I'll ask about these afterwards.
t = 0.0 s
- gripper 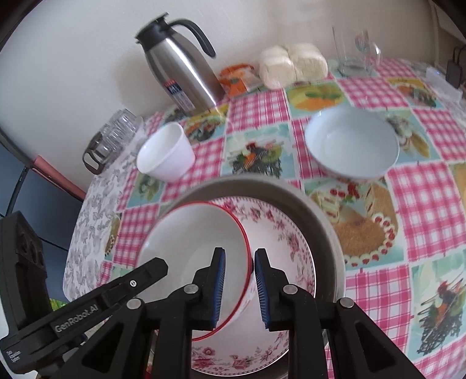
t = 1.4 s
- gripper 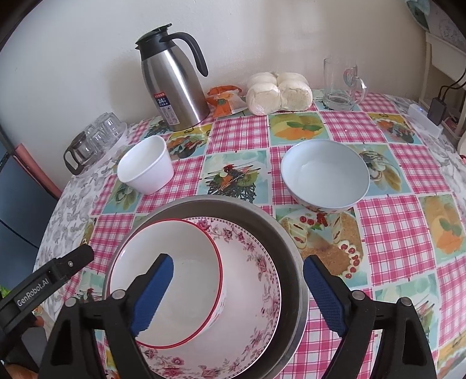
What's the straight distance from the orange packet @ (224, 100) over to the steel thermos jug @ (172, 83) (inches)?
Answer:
approx. 5.1 in
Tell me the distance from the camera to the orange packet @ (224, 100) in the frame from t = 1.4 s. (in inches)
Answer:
approx. 16.2 in
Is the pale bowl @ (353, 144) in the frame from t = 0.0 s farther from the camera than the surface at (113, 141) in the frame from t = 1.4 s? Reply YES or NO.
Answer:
NO
